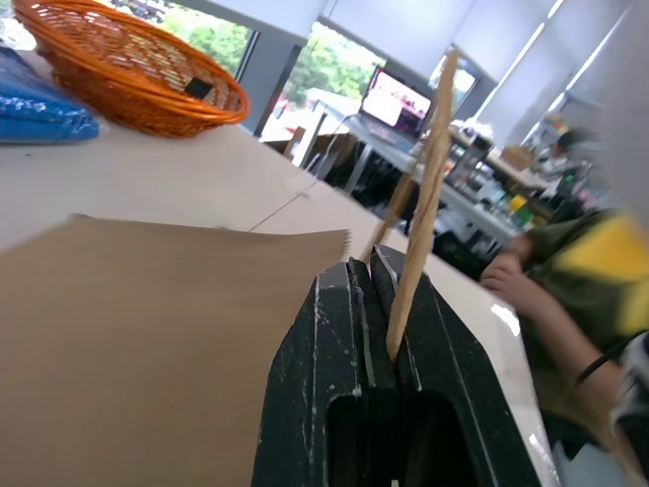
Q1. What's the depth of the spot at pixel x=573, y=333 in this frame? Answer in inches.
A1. Around 29.0 in

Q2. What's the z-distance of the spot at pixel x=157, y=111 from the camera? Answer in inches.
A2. Around 17.9 in

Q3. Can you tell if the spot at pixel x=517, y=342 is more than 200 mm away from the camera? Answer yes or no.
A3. Yes

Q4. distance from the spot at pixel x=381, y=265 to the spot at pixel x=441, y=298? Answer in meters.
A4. Around 0.014 m

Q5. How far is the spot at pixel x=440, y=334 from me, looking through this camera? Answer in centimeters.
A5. Around 6.3 cm

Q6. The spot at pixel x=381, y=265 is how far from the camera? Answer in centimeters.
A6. Around 7.9 cm

